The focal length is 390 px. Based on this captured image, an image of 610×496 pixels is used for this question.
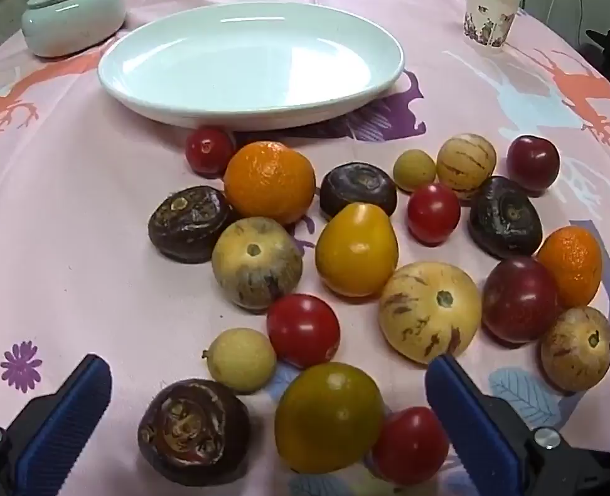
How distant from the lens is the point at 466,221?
21.7 cm

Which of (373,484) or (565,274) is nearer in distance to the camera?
(373,484)

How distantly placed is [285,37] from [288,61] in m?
0.06

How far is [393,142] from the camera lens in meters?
0.26

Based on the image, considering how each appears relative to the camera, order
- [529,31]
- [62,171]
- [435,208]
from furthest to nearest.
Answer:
1. [529,31]
2. [62,171]
3. [435,208]

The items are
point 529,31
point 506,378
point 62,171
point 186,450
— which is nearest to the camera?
point 186,450

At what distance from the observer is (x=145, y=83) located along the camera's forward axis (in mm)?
284

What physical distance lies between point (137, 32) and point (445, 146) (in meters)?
0.30

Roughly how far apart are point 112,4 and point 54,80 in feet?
0.42

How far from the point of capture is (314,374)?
0.421ft

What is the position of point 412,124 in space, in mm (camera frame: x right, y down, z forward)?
(82, -93, 273)

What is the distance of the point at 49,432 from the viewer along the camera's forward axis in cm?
6.2

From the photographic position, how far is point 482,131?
27.8cm

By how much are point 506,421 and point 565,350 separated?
0.10 meters

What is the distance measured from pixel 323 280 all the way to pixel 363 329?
29mm

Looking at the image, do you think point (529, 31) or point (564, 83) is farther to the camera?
point (529, 31)

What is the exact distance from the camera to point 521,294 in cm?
15.0

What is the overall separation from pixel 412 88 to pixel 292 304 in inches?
9.71

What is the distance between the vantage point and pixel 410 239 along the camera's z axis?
0.20 m

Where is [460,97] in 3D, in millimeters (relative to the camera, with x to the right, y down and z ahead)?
(143, -133, 308)

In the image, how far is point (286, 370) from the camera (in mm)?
157

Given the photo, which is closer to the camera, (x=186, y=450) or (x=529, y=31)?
(x=186, y=450)

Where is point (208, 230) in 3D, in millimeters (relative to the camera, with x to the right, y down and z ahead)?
(-45, -8, 177)
